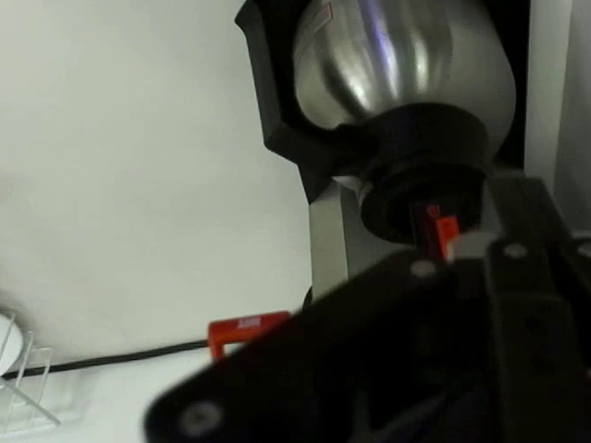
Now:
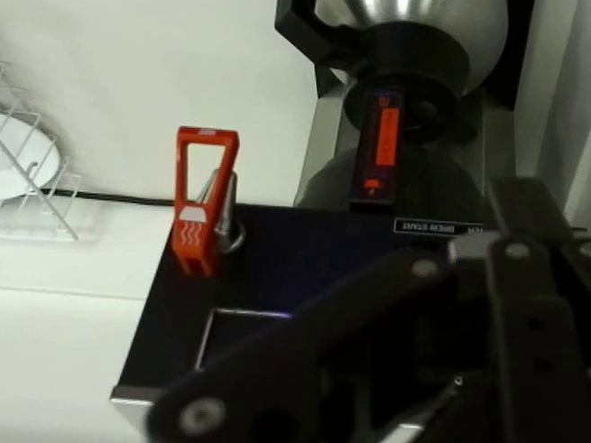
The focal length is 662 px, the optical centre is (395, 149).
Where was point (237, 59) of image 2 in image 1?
[209, 182]
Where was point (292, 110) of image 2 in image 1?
[285, 228]
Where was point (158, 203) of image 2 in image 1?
[145, 355]
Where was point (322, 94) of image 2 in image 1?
[312, 200]
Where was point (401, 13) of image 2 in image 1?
[399, 96]
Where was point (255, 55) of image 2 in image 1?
[235, 174]
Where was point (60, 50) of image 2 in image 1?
[3, 216]
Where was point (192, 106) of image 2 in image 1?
[166, 243]
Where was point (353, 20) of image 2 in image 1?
[348, 116]
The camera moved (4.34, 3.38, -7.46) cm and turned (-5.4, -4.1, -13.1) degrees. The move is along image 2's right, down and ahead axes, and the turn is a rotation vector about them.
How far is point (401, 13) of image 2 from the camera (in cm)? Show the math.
In image 1: (399, 96)
Lens distortion: small
With the camera's turn undone = (399, 96) rotated by (5.4, 4.1, 13.1) degrees = (466, 41)
Shift in x = 466 - 401 = 65 px
Pixels from centre = 466 - 395 = 71 px
Depth = (focal length × move right - pixels from centre × move ahead) / shift = (662 × 4.34 - 71 × (-7.46)) / 65 = (2873.08 - (-529.66)) / 65 = 3402.74 / 65 = 52.3 cm
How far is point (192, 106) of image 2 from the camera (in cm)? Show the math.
In image 1: (166, 243)
Lens distortion: small
With the camera's turn undone = (166, 243) rotated by (5.4, 4.1, 13.1) degrees = (211, 132)
Shift in y = 132 - 106 = 26 px
Pixels from centre = 132 - 149 = -17 px
Depth = (focal length × move down - pixels from centre × move ahead) / shift = (662 × 3.38 - (-17) × (-7.46)) / 26 = (2237.56 - 126.82) / 26 = 2110.74 / 26 = 81.2 cm
